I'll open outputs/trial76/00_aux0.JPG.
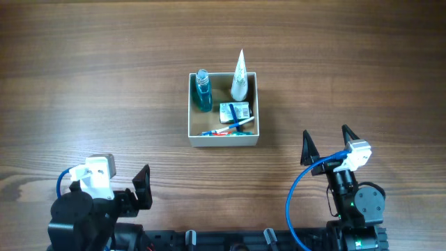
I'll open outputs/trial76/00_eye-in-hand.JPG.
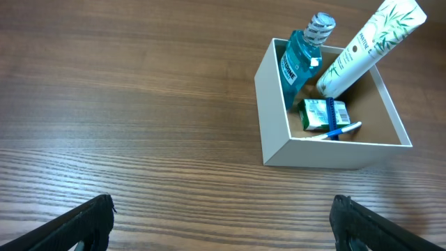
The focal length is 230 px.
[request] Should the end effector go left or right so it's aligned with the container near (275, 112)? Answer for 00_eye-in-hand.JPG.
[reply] Right.
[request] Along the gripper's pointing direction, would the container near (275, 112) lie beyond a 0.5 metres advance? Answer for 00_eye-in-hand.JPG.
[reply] No.
